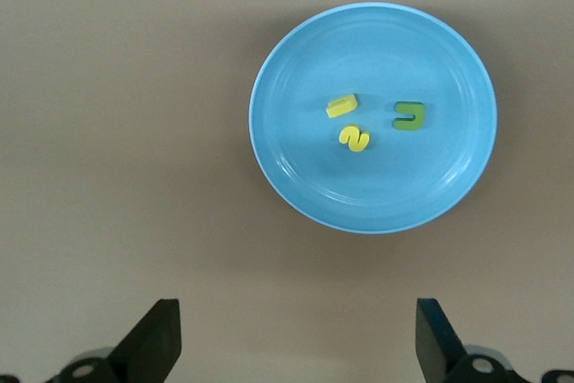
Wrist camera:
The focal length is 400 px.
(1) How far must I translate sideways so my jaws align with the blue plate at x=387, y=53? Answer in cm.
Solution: Roughly 5.9 centimetres to the right.
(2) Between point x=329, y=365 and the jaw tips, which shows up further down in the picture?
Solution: In the picture, point x=329, y=365 appears further down.
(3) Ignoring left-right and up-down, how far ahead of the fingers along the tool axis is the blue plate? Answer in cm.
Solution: Approx. 16.2 centimetres.
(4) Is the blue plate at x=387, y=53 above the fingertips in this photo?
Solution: Yes.
